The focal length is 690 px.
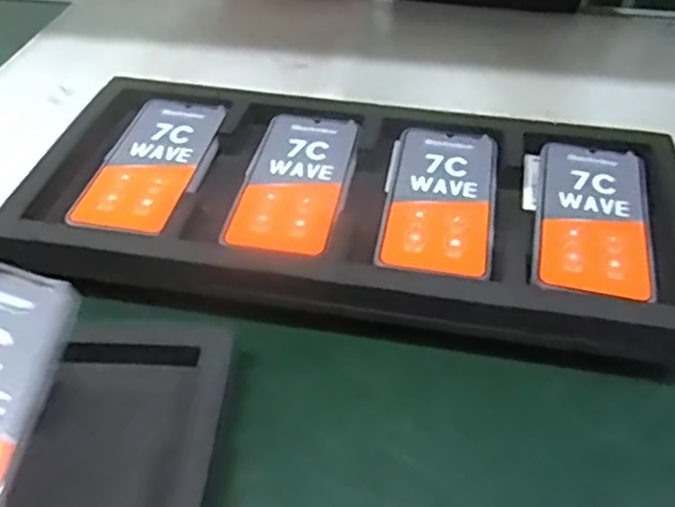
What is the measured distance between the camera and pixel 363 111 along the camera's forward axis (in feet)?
1.927

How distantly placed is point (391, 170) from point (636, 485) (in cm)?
27.8

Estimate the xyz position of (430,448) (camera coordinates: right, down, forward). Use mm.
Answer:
(54, 114, 405)

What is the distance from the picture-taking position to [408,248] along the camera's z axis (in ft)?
1.556

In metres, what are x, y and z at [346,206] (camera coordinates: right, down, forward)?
(0.007, -0.034, 0.507)

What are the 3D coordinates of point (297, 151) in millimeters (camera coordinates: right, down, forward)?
(-32, -81, 554)

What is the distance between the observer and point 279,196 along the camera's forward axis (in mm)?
516

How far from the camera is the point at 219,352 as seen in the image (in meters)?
0.425

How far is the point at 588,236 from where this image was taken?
0.484 metres

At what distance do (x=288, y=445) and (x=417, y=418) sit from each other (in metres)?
0.079

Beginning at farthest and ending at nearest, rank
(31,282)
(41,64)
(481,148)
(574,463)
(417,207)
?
(41,64)
(481,148)
(417,207)
(574,463)
(31,282)

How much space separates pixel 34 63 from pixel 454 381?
53.7 centimetres

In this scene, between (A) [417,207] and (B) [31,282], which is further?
(A) [417,207]

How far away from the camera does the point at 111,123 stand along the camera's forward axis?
0.579 metres

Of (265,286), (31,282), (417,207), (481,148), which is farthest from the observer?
(481,148)

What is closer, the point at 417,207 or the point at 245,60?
the point at 417,207

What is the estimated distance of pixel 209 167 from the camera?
0.557 m

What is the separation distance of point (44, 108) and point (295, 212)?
0.301 m

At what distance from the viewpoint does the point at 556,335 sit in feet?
1.402

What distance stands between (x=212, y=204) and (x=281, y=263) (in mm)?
106

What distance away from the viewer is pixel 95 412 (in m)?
0.408

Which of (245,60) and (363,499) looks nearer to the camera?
(363,499)

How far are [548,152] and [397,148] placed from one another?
0.395ft
